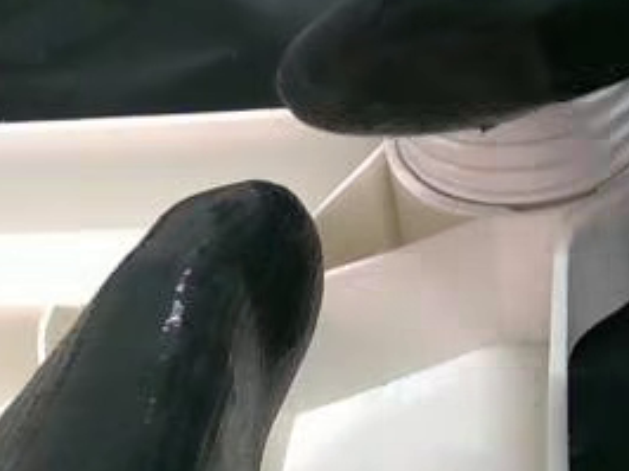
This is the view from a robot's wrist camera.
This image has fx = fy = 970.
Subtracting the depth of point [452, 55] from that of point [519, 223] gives 0.05m.
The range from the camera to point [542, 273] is 0.17m.
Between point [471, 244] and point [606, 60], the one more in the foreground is point [606, 60].
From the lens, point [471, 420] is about 0.17m away.
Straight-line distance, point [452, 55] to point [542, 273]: 0.07m.
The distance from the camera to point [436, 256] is 0.17m.
